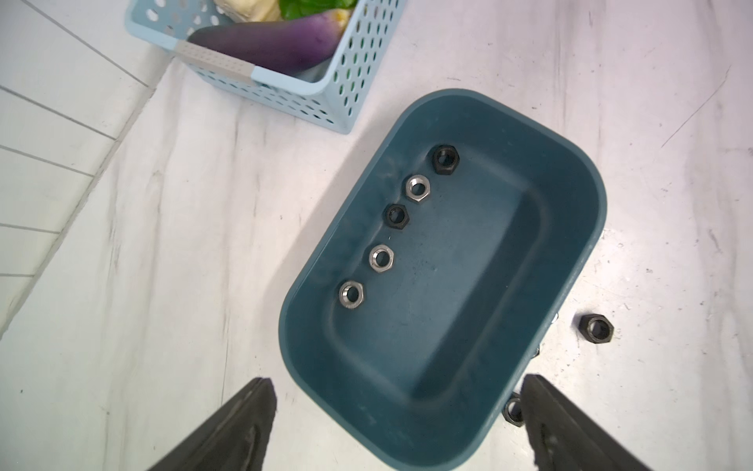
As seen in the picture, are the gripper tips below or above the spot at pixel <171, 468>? above
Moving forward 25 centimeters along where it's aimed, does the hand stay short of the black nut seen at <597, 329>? no
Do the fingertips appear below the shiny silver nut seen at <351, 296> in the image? yes
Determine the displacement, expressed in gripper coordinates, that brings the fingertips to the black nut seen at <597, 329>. 18.0 centimeters to the right, 8.0 centimeters down, 10.4 centimeters forward
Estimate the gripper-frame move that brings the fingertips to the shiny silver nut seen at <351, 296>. 3.2 centimeters to the left, 7.3 centimeters down, 13.6 centimeters forward
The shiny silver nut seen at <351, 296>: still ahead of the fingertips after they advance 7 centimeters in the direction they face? yes
